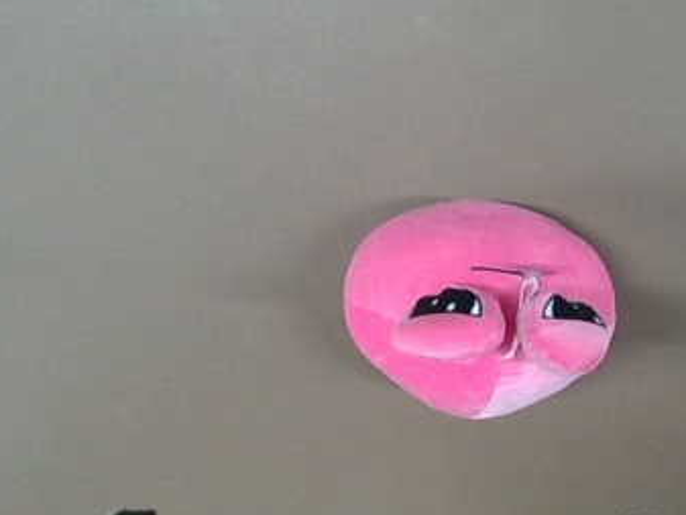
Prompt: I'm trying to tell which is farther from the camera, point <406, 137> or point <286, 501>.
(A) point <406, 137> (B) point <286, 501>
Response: B

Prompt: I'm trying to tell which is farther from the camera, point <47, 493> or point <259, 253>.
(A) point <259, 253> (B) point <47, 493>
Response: B

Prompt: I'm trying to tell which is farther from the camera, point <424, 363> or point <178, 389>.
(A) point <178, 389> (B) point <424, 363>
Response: A

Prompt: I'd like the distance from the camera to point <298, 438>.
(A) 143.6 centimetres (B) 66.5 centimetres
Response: B

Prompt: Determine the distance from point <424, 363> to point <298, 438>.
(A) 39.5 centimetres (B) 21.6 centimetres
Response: B

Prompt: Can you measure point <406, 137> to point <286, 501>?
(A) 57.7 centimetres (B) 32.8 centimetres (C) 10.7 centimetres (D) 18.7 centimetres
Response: B

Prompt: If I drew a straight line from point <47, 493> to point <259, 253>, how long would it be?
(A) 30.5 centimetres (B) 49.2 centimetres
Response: A

